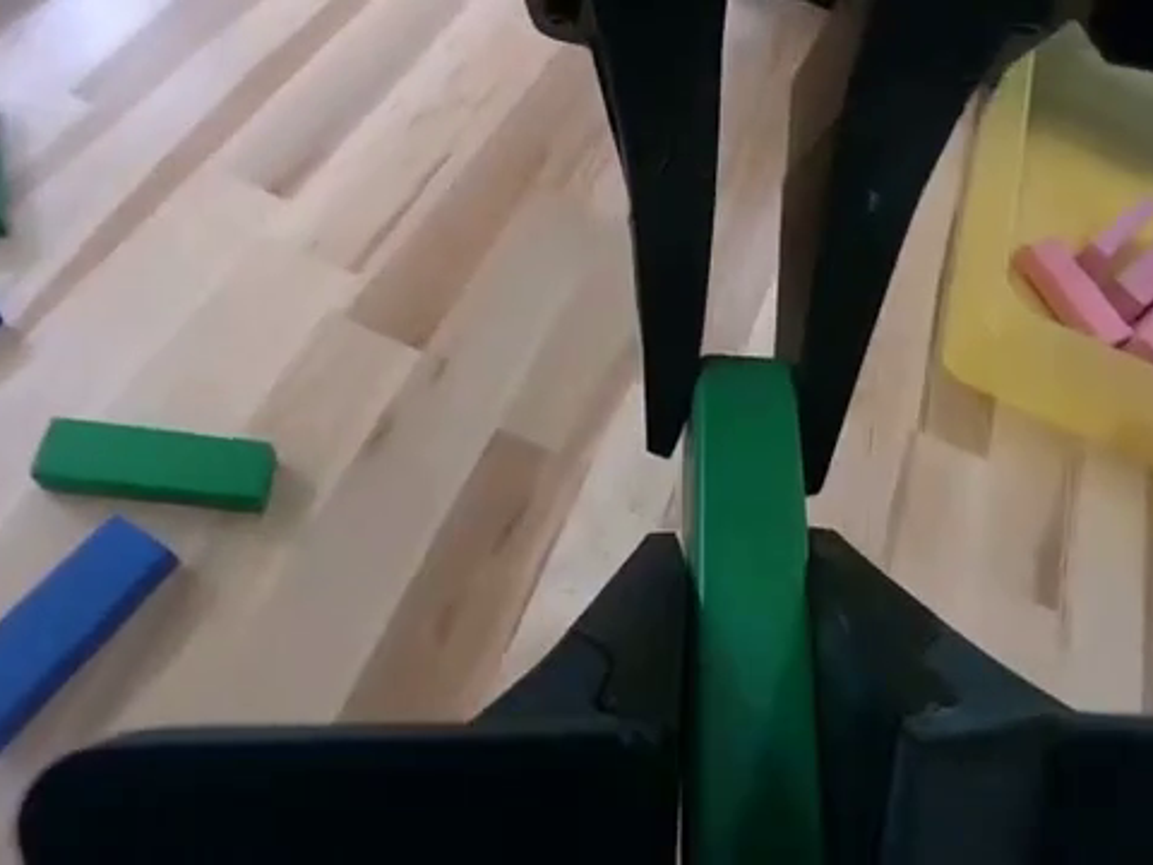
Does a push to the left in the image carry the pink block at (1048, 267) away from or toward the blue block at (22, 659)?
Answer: toward
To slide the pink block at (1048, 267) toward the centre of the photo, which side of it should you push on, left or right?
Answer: right
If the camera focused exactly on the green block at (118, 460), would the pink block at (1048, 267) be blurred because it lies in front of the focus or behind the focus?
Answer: behind the focus
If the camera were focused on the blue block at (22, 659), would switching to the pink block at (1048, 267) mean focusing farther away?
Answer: yes
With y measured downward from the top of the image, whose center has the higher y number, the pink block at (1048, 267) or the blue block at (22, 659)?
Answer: the blue block
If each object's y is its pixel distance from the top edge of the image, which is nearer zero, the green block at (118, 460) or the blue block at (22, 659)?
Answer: the green block
